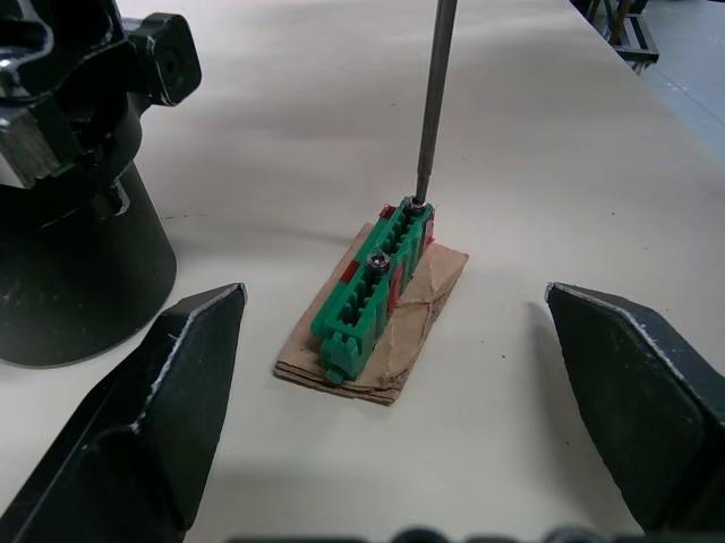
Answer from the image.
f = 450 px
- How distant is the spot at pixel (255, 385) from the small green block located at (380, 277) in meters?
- 0.035 metres
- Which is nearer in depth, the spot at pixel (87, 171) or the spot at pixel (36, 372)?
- The spot at pixel (87, 171)
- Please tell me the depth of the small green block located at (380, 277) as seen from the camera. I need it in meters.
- 0.098 metres
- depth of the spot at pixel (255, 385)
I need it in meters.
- 0.096 metres
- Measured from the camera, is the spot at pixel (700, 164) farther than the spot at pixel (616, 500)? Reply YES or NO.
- YES
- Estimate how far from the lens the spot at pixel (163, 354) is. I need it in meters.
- 0.068 metres
